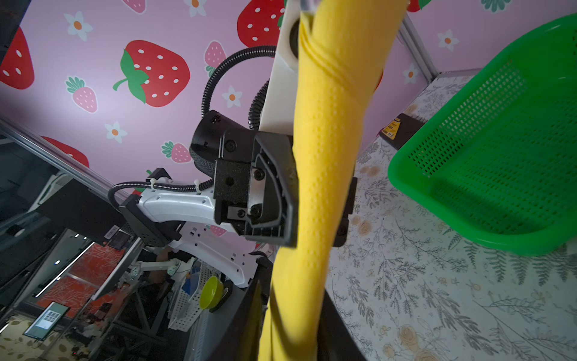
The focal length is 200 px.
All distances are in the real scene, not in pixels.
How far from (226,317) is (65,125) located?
772 millimetres

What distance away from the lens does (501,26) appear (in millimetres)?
452

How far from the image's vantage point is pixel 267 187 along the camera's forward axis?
0.12 m

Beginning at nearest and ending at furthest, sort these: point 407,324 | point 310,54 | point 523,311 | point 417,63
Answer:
point 310,54 < point 523,311 < point 407,324 < point 417,63

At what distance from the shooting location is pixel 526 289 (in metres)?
0.26

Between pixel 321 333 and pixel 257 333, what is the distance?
30 mm

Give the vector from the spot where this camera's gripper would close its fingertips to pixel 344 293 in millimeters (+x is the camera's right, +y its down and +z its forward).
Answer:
(130, 190, 349)

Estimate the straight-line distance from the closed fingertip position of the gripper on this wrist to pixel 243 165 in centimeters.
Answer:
8.3

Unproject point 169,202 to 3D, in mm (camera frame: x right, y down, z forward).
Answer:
(-178, 37, 310)

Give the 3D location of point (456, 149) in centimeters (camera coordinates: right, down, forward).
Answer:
(36.1, -5.3, 42.6)

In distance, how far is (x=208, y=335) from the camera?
737 millimetres

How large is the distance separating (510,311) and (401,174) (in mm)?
234

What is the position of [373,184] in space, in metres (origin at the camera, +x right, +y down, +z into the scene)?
(0.251, 0.023, 0.575)

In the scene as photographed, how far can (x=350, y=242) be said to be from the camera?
51.4 cm

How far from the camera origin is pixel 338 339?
0.200 ft

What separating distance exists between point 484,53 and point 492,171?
1.176 feet

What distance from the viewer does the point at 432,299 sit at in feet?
1.06

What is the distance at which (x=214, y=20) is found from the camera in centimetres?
57.3

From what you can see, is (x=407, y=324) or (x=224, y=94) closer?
(x=407, y=324)

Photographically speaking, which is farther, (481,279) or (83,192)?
(83,192)

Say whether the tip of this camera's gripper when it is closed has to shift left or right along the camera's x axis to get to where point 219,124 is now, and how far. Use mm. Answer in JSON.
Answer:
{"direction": "left", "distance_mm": 67}

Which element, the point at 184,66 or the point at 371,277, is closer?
the point at 371,277

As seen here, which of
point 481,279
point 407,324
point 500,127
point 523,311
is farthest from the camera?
point 500,127

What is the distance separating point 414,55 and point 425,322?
0.72 m

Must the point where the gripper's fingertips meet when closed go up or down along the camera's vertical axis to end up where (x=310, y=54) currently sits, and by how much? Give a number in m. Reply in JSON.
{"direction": "up", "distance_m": 0.081}

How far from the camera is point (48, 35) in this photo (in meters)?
0.54

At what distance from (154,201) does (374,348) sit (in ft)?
1.41
